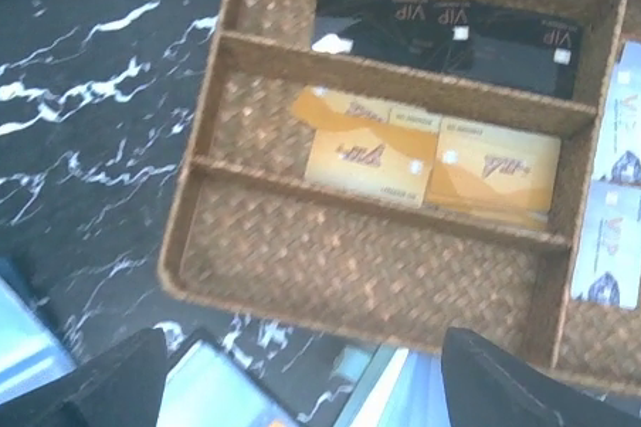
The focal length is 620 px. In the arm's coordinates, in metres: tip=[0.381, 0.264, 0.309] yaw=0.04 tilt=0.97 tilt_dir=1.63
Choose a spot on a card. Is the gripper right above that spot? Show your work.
Card: at (609, 267)
Spot straight below the gripper: (314, 328)
Offset right in the picture ≈ 0.207 m
Offset up in the picture ≈ 0.040 m
Picture right, in the arm's axes = (cos(yaw), sin(yaw)) = (cos(0.04), sin(0.04)) = (0.999, 0.040)
Picture up, in the arm's axes = (-sin(yaw), cos(yaw)) = (-0.040, 0.999)
Move = offset right * picture right + offset up * picture up = 0.207 * (0.999, 0.040) + 0.040 * (-0.040, 0.999) = (0.205, 0.048) m
Goal = tip + move = (0.381, 0.264) + (0.205, 0.048) = (0.586, 0.312) m
Distance to move = sqrt(0.205^2 + 0.048^2) = 0.211 m
Lined up (within 0.02 m)? 0.211 >= 0.02, so no
